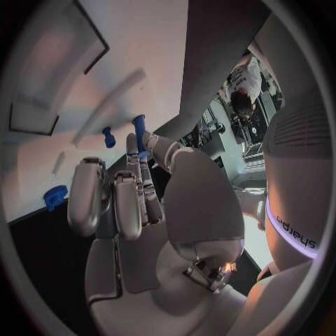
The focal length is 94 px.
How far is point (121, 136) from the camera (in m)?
0.148
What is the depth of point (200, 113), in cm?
35.4
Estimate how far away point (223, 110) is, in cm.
249.0
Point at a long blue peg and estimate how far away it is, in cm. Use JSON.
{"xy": [139, 132], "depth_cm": 12.5}
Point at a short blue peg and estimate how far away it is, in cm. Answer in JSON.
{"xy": [108, 136], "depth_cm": 10.1}
